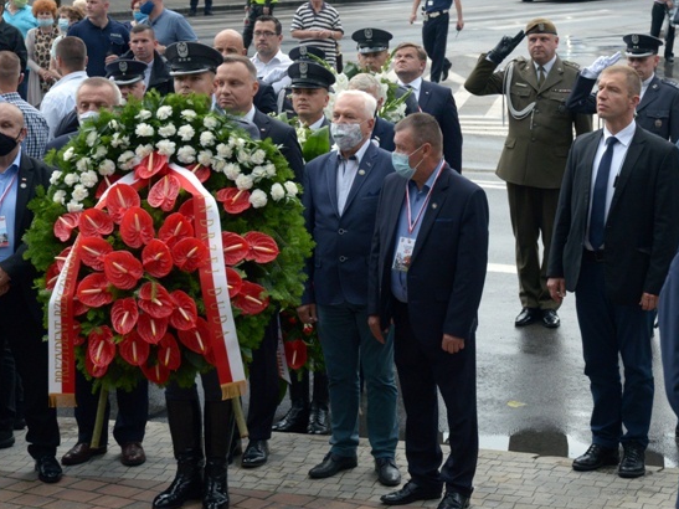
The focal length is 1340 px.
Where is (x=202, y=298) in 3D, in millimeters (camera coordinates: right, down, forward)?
(-686, 221, 6752)

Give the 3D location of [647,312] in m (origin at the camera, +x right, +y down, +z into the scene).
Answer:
(1.74, 0.33, 7.64)

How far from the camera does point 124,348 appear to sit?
6.68 m

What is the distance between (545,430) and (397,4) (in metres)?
33.6

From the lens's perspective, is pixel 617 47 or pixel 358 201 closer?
pixel 358 201

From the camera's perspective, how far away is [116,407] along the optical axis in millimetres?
9307

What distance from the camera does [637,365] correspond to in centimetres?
757

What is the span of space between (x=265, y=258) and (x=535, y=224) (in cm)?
454

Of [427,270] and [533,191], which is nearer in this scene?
[427,270]

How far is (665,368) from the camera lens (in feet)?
15.3

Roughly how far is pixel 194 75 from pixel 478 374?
3031mm

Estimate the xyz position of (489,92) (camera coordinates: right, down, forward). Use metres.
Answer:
(1.24, -1.33, 11.07)

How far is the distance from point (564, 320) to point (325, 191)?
3.88 m

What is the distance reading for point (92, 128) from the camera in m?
7.05

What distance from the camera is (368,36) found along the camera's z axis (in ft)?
37.5

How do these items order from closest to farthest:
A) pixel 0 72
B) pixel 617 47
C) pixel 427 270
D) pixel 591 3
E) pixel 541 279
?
pixel 427 270 → pixel 0 72 → pixel 541 279 → pixel 617 47 → pixel 591 3

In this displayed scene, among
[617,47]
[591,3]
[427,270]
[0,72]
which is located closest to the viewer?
[427,270]

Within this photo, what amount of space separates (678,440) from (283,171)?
9.94ft

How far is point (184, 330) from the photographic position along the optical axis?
671 centimetres

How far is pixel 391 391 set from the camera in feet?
24.5

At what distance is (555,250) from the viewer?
7915 mm

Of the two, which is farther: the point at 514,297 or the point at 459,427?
the point at 514,297

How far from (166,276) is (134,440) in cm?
150
